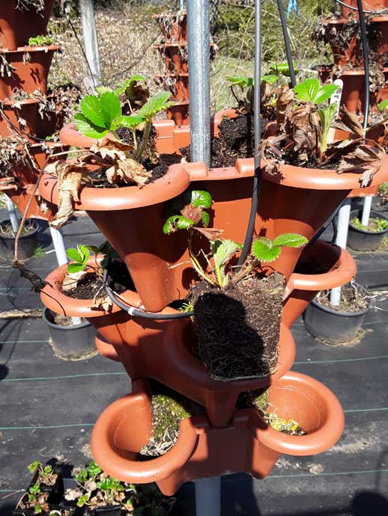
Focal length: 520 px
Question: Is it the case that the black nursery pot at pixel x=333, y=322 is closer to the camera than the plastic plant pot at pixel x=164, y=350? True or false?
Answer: False.

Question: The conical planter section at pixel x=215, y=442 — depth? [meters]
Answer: 0.906

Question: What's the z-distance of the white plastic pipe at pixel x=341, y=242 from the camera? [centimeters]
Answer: 201.6

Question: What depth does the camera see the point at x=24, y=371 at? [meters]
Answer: 1.995

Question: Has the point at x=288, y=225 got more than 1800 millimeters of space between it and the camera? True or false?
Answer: False.

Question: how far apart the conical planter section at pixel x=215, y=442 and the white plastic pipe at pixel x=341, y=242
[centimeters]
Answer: 128.9

